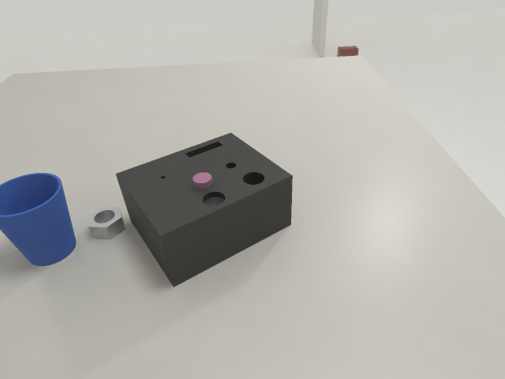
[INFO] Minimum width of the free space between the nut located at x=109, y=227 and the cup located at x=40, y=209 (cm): 1.7
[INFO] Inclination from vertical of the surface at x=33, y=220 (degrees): 8
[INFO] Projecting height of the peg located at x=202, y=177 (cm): 0.7
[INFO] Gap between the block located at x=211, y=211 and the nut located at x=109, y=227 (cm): 0.8
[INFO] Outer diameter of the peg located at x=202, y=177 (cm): 2.1
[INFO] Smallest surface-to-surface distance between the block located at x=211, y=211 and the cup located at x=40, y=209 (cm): 5.7
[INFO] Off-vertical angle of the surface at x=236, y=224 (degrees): 0
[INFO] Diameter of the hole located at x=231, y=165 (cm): 1.3
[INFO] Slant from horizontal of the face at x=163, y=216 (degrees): 0
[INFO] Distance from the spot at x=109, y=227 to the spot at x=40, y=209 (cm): 8.4
